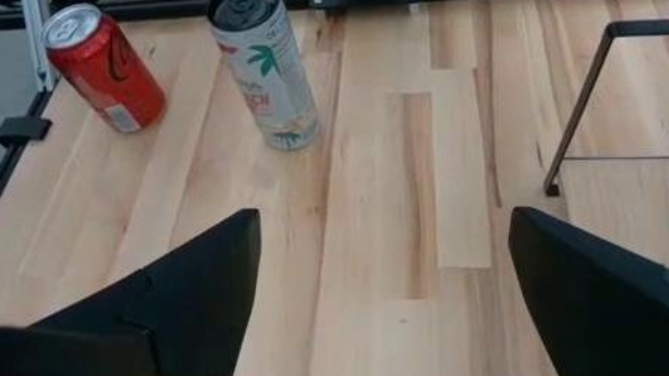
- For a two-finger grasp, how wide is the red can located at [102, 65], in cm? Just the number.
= 6.3
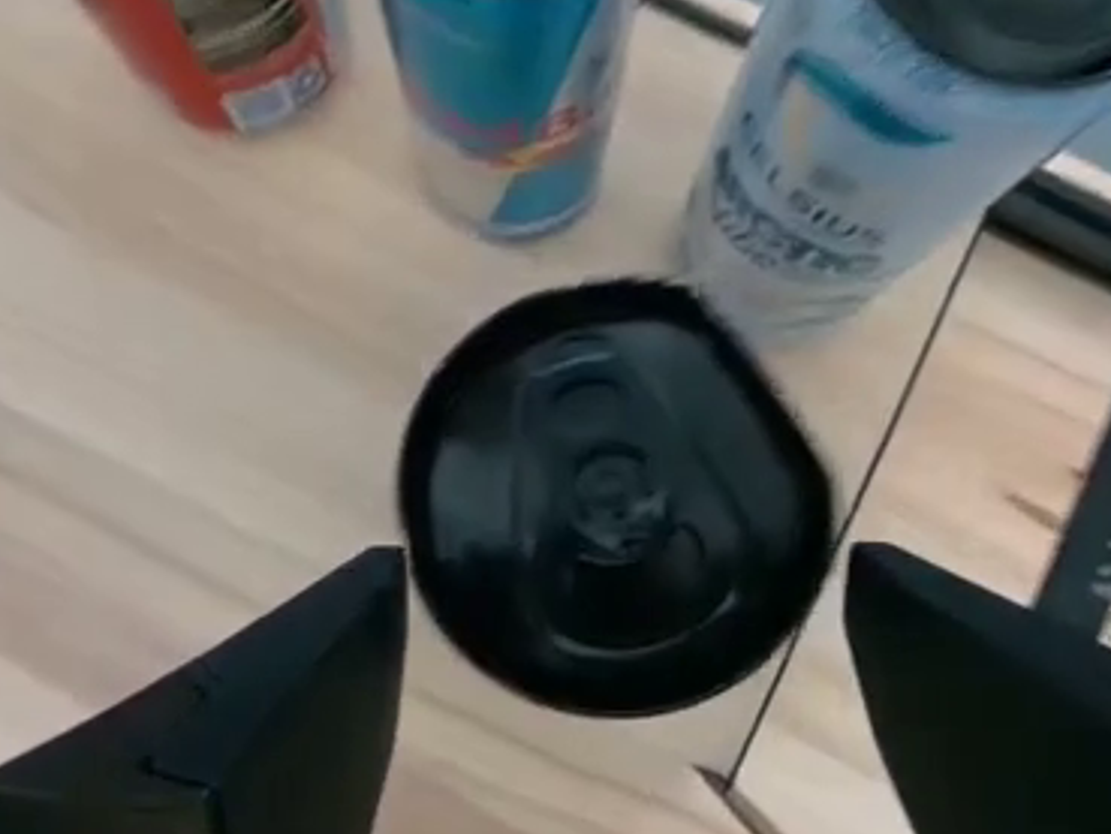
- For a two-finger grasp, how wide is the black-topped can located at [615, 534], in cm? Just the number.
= 5.0
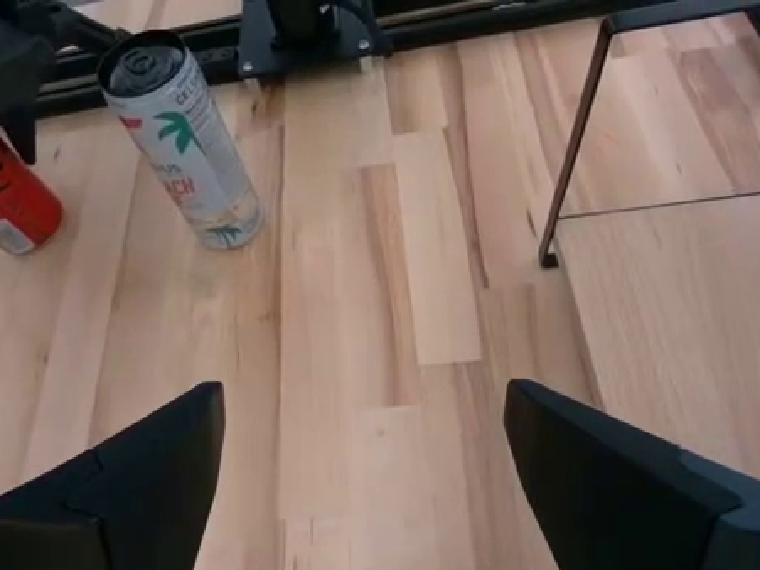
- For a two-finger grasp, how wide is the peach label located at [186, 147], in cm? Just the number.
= 5.4
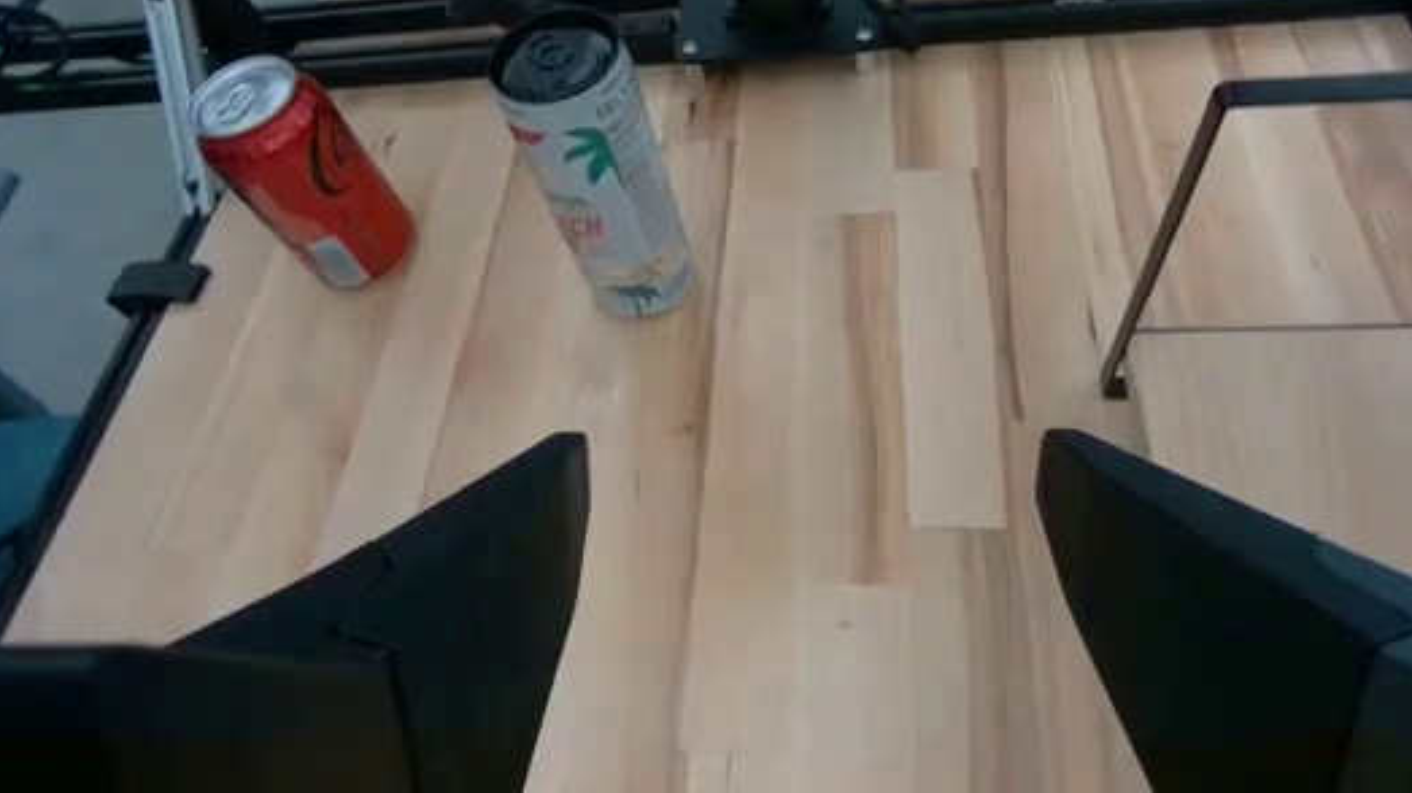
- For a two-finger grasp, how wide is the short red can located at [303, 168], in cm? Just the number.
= 6.4
